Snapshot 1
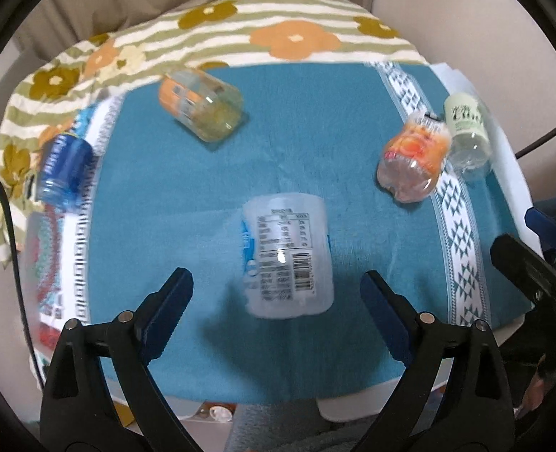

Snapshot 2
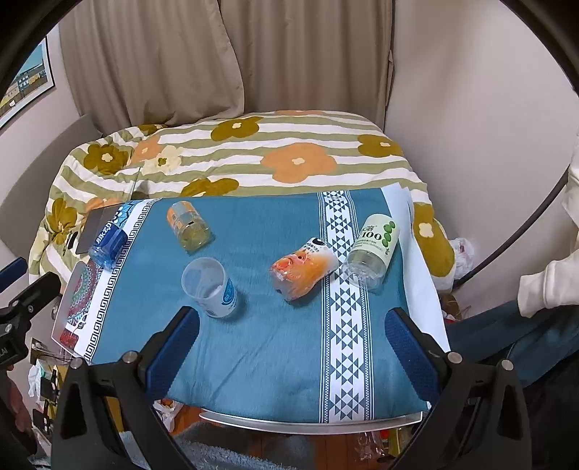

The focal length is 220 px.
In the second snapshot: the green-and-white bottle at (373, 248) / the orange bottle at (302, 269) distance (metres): 0.101
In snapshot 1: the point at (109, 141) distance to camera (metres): 0.216
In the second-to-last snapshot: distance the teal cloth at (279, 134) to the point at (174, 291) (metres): 0.180
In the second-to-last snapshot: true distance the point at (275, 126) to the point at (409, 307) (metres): 0.204
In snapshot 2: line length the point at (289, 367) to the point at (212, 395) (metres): 0.111
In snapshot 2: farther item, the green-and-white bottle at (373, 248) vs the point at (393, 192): point at (393, 192)
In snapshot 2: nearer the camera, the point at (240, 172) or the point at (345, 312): point at (345, 312)
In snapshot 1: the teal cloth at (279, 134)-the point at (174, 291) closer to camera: point at (174, 291)
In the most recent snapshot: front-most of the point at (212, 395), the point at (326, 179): point at (212, 395)
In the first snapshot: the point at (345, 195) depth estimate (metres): 0.196
